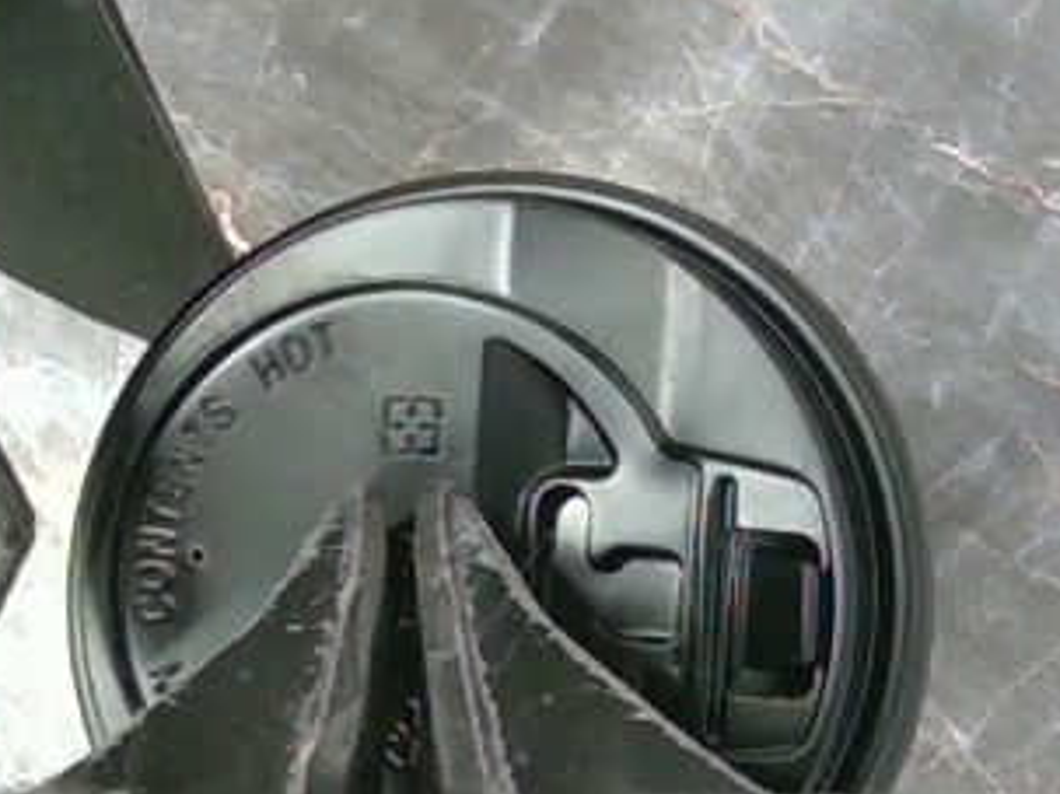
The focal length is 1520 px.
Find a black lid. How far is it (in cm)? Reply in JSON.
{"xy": [516, 337], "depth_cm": 15.3}
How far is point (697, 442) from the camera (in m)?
0.146
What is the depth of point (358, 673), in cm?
10.0
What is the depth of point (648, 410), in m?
0.148
